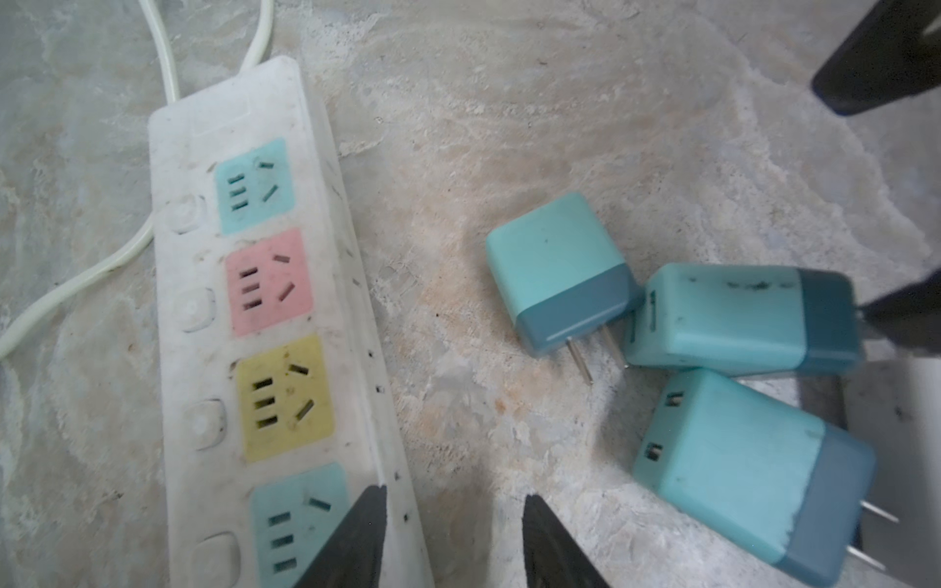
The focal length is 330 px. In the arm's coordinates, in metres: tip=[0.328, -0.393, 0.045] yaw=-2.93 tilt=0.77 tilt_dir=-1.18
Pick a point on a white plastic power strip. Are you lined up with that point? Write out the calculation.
White plastic power strip: pixel (276, 325)
Going straight down, the gripper lands at: (471, 473)
Gap right in the image ≈ -0.063 m
Gap up in the image ≈ 0.048 m
Image right, in the arm's axes = (cos(yaw), sin(yaw)) = (cos(-2.93), sin(-2.93)) = (-0.978, -0.210)
Image up, in the arm's axes = (-sin(yaw), cos(yaw)) = (0.210, -0.978)
Move = gap right × image right + gap up × image up = -0.063 × (-0.978, -0.210) + 0.048 × (0.210, -0.978) = (0.072, -0.034) m
Goal = tip + move = (0.328, -0.393) + (0.072, -0.034) = (0.400, -0.427) m
Distance to move = √(0.072² + (-0.034)²) = 0.080 m
Lined up (within 0.02 m)? 0.080 ≥ 0.02, so no
